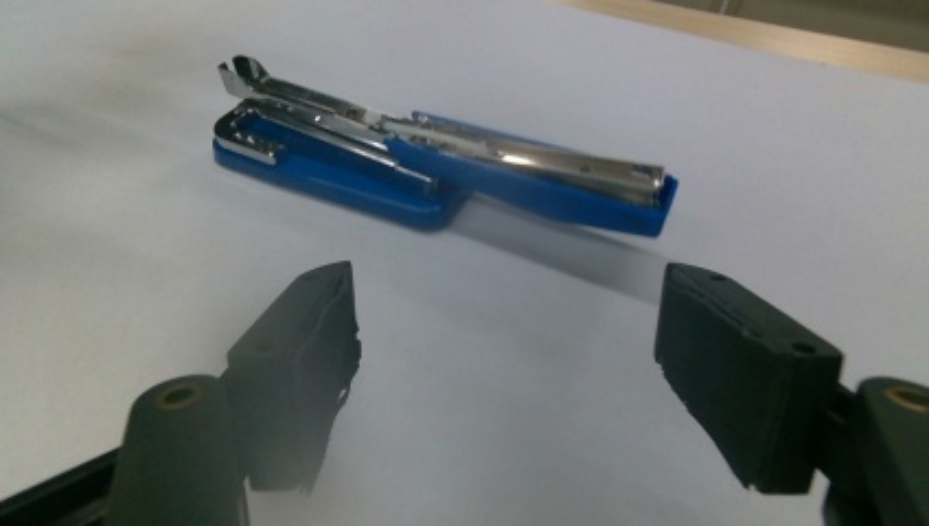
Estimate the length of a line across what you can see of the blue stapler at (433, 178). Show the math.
Physical span ≈ 4.7 cm
Edges: (421, 228), (449, 120)
Apparent span = sqrt((449 - 421)^2 + (228 - 120)^2) = 112 px
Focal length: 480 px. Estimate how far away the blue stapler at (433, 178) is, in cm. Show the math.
Depth = focal length * physical span / apparent span = 480 * 4.7 / 112 = 20.1 cm
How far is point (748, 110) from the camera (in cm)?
25.8
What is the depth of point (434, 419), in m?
0.151
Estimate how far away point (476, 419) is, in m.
0.150
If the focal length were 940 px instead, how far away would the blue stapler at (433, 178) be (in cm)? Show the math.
Depth = focal length * physical span / apparent span = 940 * 4.7 / 112 = 39.4 cm
